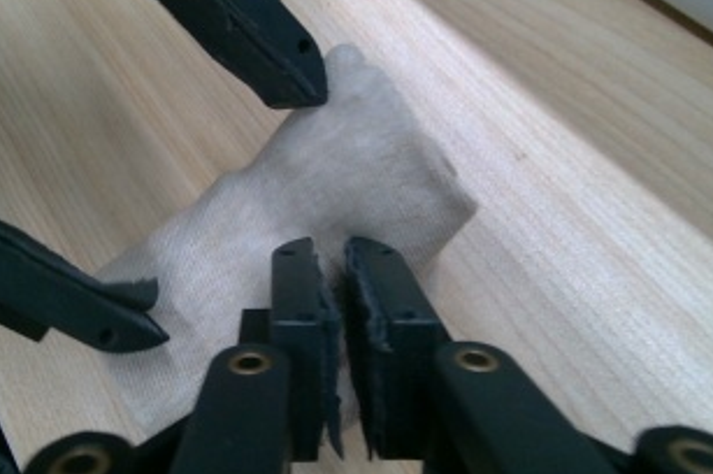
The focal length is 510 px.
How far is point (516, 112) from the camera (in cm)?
14.3
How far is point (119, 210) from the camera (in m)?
0.154
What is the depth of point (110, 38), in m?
0.179
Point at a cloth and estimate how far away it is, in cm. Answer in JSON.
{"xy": [347, 177], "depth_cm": 9.3}
